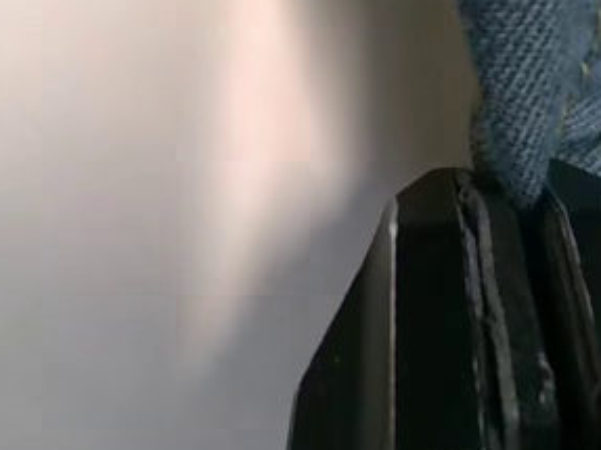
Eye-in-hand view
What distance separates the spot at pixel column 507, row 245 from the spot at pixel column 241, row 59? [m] 0.041 metres
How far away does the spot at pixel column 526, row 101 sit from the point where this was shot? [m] 0.074 metres
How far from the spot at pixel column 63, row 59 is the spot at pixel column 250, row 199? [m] 0.026 metres
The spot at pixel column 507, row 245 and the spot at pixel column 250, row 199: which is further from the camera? the spot at pixel column 250, row 199
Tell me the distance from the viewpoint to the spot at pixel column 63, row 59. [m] 0.095 metres
